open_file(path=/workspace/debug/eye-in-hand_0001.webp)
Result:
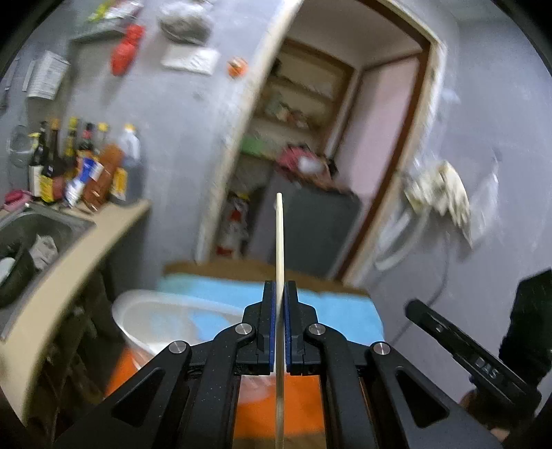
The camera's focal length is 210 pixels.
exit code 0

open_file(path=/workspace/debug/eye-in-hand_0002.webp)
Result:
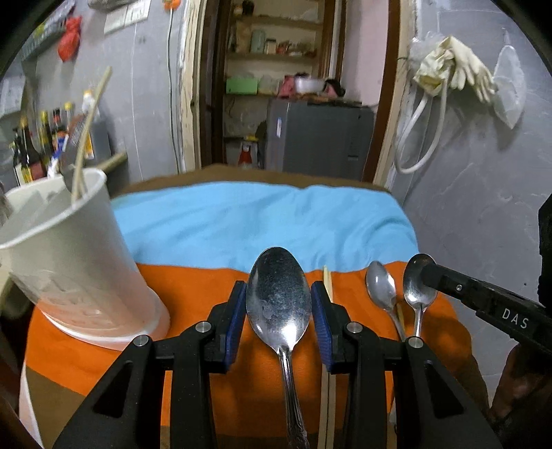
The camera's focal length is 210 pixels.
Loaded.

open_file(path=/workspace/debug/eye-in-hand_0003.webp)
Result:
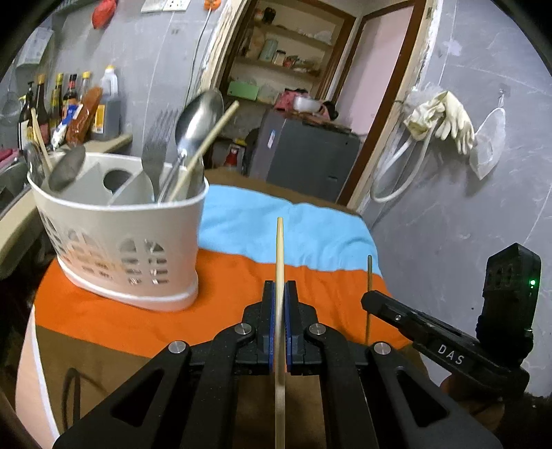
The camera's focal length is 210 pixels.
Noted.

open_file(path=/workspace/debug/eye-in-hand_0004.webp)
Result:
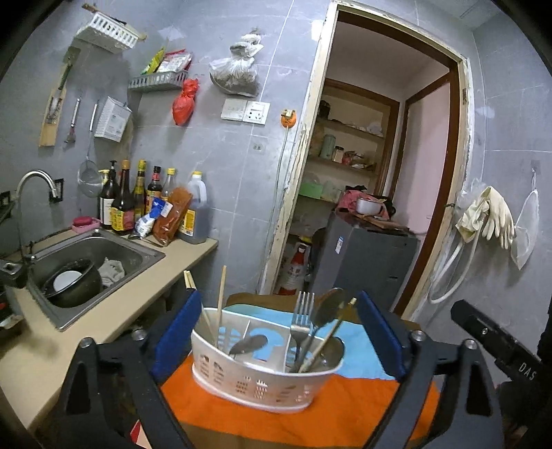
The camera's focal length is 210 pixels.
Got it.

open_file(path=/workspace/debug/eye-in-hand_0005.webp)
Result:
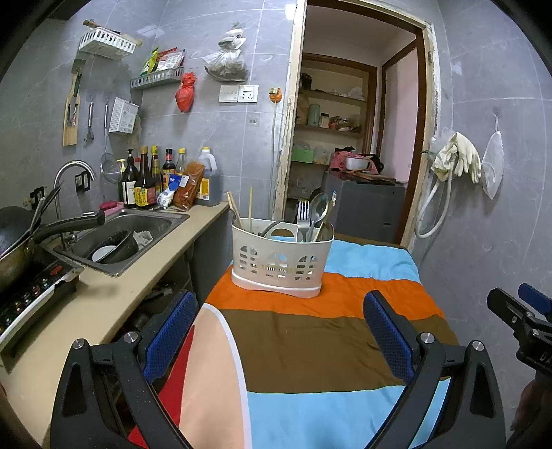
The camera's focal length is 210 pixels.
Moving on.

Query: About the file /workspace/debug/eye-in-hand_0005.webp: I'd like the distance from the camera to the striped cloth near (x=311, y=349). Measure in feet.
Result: It's about 0.9 ft away.
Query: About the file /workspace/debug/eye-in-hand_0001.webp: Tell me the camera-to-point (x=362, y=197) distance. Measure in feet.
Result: It's roughly 4.2 ft from the lens.
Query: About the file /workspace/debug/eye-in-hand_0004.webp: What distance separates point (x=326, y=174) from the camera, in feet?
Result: Point (x=326, y=174) sits about 6.5 ft away.
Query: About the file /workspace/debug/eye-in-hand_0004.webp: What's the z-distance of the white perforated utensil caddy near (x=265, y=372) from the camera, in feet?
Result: I'd say 0.6 ft.
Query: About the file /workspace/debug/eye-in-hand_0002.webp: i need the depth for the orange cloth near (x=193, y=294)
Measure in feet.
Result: It's about 0.6 ft away.
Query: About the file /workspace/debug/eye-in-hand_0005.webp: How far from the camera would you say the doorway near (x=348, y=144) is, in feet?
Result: Its depth is about 6.6 ft.
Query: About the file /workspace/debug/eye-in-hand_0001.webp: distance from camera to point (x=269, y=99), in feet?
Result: I'd say 5.4 ft.
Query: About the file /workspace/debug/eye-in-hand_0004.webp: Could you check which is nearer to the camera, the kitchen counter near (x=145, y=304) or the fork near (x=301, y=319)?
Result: The nearer one is the fork.
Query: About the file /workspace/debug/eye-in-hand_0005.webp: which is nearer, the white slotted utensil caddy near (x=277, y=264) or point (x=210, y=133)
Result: Going with the white slotted utensil caddy near (x=277, y=264).
